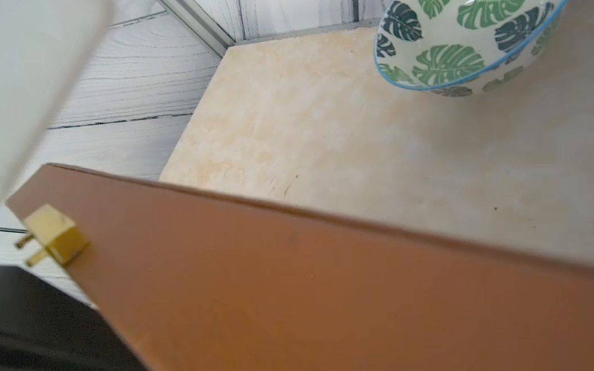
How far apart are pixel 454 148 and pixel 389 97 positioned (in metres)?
0.08

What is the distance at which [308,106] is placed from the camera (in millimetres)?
416

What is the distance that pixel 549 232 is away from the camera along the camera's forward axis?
0.779 ft

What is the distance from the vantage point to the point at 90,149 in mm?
524

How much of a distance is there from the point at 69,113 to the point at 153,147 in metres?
0.13

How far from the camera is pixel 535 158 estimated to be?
25.9 centimetres

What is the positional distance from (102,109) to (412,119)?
42.4 cm

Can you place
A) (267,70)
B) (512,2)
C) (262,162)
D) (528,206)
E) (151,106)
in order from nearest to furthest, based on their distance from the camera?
(528,206)
(512,2)
(262,162)
(267,70)
(151,106)

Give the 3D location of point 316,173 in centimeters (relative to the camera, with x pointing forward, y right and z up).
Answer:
(36.7, 1.6, 1.0)

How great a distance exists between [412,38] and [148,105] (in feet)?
1.28

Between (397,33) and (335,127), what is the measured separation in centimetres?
9.6

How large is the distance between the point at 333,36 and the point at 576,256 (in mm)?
304

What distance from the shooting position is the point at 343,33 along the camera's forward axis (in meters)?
0.43

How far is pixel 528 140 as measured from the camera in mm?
267

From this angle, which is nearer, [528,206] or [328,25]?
[528,206]

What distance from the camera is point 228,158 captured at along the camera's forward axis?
469mm

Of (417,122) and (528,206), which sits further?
(417,122)

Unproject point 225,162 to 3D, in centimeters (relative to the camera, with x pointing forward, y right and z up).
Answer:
(46.6, -9.1, 2.5)

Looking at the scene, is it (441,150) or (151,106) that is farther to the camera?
(151,106)

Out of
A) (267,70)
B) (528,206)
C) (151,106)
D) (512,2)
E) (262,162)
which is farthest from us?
(151,106)

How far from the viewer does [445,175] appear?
289 mm

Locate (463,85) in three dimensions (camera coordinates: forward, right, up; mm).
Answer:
(273, 107, 61)

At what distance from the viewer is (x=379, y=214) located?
307 millimetres
